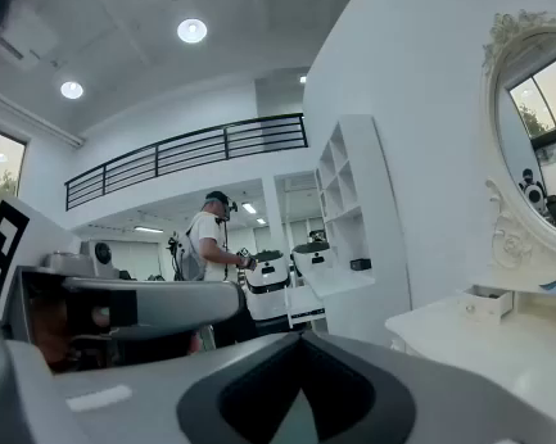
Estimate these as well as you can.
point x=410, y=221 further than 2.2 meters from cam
no
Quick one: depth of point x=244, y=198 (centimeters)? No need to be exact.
455 centimeters
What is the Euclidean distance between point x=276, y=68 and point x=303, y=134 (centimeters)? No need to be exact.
186 centimeters
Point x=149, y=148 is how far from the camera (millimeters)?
3825 millimeters
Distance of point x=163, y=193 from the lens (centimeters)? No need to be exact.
361 centimeters
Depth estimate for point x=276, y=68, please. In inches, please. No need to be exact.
151 inches
